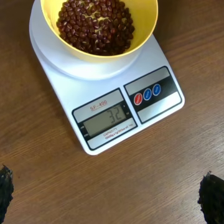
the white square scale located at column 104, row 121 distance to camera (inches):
10.0
